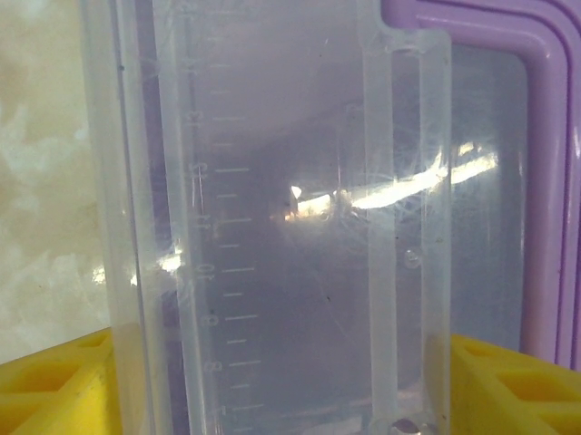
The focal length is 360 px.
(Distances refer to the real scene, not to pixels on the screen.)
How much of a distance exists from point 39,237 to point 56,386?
0.491 feet

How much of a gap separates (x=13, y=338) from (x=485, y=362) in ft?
0.745

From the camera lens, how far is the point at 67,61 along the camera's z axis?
0.182 meters

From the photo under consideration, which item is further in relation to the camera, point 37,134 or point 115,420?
point 37,134

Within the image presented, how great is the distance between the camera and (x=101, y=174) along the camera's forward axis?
187 millimetres

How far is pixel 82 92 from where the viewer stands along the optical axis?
0.184 meters

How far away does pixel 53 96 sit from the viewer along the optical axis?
183 mm

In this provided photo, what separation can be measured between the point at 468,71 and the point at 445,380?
19.4 centimetres

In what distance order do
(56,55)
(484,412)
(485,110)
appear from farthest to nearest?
(485,110)
(56,55)
(484,412)

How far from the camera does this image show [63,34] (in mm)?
180

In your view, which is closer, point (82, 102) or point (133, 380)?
point (133, 380)

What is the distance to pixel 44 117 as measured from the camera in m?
0.183

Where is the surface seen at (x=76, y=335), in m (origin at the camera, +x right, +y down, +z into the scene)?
(-0.115, 0.064, 0.196)

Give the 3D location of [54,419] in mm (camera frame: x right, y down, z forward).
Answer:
(-39, 34, 60)

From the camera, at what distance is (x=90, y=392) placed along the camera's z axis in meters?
0.070

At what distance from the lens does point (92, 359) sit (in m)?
0.074

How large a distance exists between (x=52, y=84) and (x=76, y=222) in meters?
0.072

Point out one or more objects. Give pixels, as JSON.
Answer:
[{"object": "clear lid", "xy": [300, 109]}]
